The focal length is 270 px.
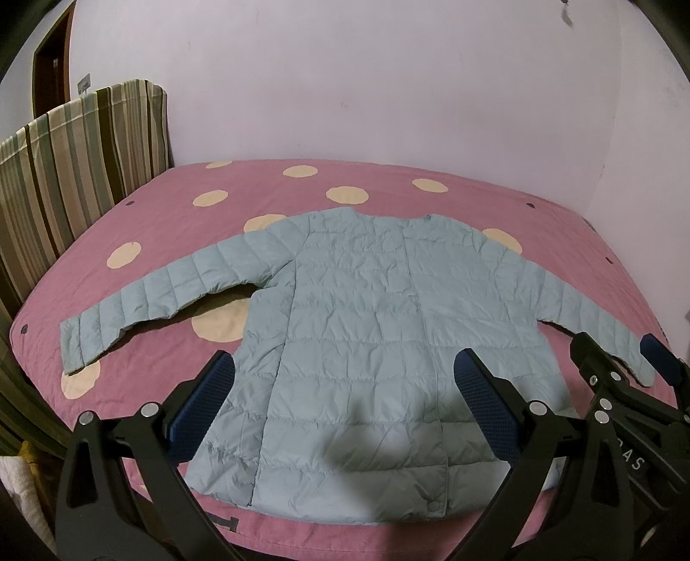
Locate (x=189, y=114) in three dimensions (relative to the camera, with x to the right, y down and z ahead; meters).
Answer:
(-0.629, -0.663, 0.783)

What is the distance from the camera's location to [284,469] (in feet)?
0.622

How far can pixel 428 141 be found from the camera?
0.768 m

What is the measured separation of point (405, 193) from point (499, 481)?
67.0cm

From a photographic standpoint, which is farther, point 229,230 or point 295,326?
point 229,230

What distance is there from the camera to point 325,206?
23.87 inches

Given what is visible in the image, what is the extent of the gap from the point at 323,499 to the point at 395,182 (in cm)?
75.6

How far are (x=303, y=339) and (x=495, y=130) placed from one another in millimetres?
881

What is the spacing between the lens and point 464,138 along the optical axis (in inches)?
28.82

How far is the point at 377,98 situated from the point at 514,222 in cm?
56.3

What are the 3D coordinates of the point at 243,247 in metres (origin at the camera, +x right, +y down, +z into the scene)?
(-0.175, -0.053, 0.435)

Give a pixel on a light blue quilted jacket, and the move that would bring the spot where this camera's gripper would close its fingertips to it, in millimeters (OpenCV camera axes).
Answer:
(367, 324), offset (28, 22, 195)

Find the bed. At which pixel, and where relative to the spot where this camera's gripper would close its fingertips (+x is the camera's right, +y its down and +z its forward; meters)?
(173, 216), offset (-0.449, -0.196, 0.444)

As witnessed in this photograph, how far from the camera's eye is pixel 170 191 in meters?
0.701

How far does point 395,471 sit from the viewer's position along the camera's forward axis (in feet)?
0.629

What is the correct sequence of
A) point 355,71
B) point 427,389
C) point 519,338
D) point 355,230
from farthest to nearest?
1. point 355,71
2. point 355,230
3. point 519,338
4. point 427,389

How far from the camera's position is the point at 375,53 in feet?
1.948

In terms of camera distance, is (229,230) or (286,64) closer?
(229,230)

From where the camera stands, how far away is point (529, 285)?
0.403 m
